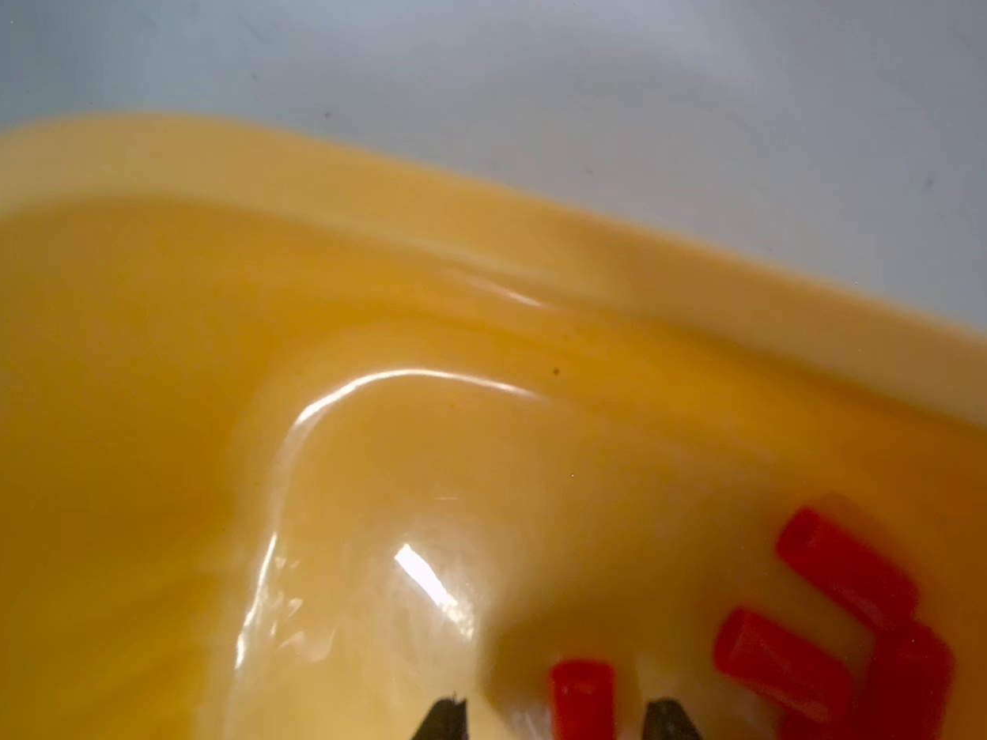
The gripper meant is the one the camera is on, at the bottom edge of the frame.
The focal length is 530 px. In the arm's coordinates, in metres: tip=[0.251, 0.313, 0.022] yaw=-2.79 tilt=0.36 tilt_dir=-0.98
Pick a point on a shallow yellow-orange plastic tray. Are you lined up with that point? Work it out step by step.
Shallow yellow-orange plastic tray: pixel (333, 405)
Going straight down, the gripper lands at: (544, 712)
Offset right in the image: about -0.041 m
Offset up in the image: about 0.053 m
Image right, in the arm's axes = (cos(yaw), sin(yaw)) = (cos(-2.79), sin(-2.79)) = (-0.939, -0.344)
Image up, in the arm's axes = (-sin(yaw), cos(yaw)) = (0.344, -0.939)
Move = offset right * image right + offset up * image up = -0.041 * (-0.939, -0.344) + 0.053 * (0.344, -0.939) = (0.057, -0.036) m
Goal = tip + move = (0.251, 0.313) + (0.057, -0.036) = (0.308, 0.277) m
Length of the move = sqrt(0.057^2 + (-0.036)^2) = 0.067 m
Lined up (within 0.02 m)? 0.067 >= 0.02, so no
